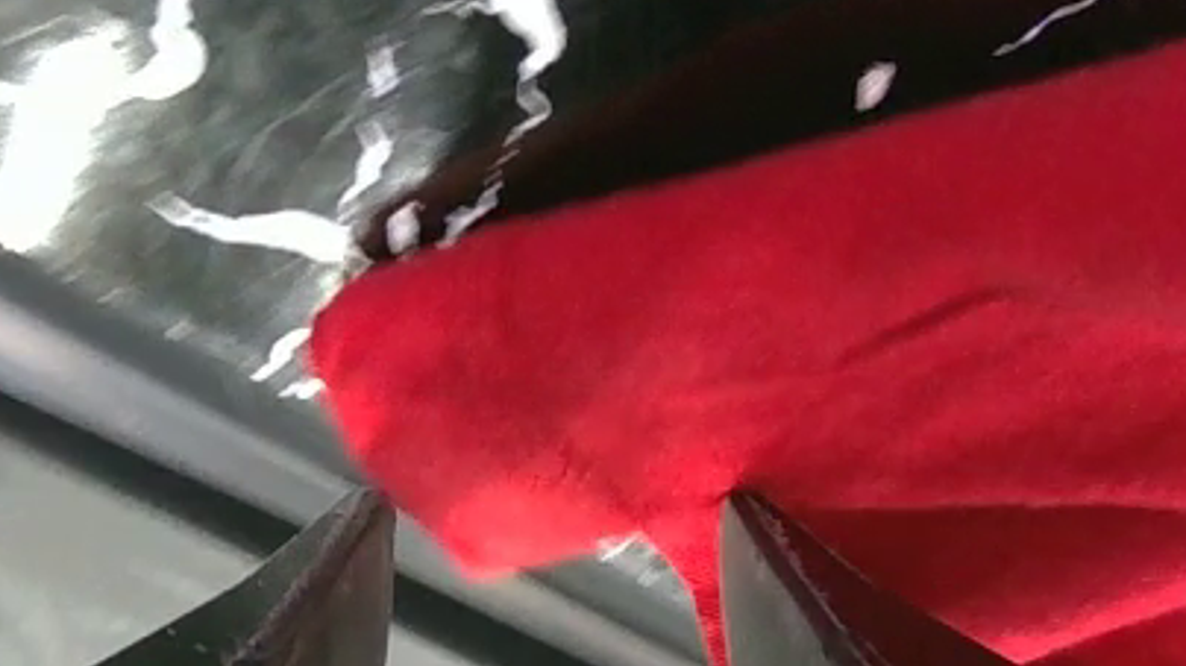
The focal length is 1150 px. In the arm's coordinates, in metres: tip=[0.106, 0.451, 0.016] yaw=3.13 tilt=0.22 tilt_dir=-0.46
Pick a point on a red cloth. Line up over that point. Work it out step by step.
Red cloth: pixel (1114, 353)
Going straight down, the gripper lands at: (553, 517)
Error right in the picture ≈ 0.059 m
Error up in the picture ≈ 0.037 m
Picture right, in the arm's axes = (cos(yaw), sin(yaw)) = (cos(3.13), sin(3.13)) = (-1.000, 0.012)
Picture up, in the arm's axes = (-sin(yaw), cos(yaw)) = (-0.012, -1.000)
Move = error right × picture right + error up × picture up = 0.059 × (-1.000, 0.012) + 0.037 × (-0.012, -1.000) = (-0.059, -0.036) m
Goal = tip + move = (0.106, 0.451) + (-0.059, -0.036) = (0.047, 0.415) m
Distance to move = √((-0.059)² + (-0.036)²) = 0.069 m
Lined up before the move (within 0.02 m)? 0.069 ≥ 0.02, so no
